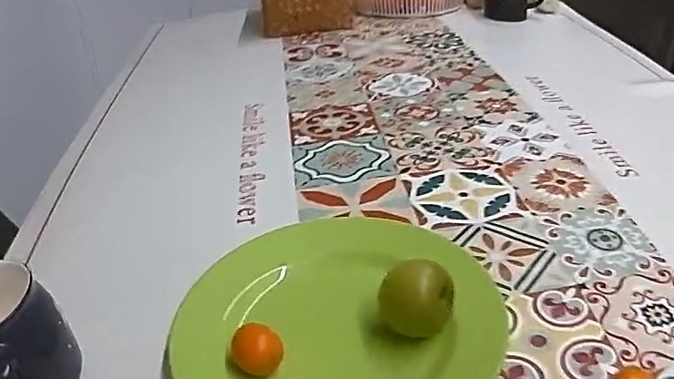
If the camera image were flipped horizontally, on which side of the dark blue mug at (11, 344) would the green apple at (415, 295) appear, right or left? Left
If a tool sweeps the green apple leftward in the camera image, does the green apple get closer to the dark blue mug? Yes
